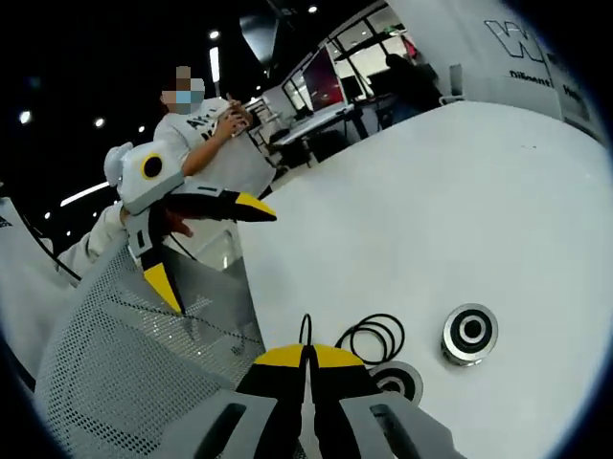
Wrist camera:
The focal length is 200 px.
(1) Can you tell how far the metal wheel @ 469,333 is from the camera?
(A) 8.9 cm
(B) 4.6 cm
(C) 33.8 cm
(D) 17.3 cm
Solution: (A)
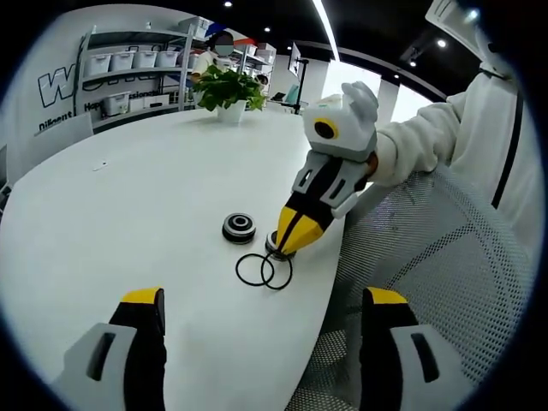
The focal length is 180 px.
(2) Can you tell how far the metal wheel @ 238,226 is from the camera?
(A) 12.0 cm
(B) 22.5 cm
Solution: (B)
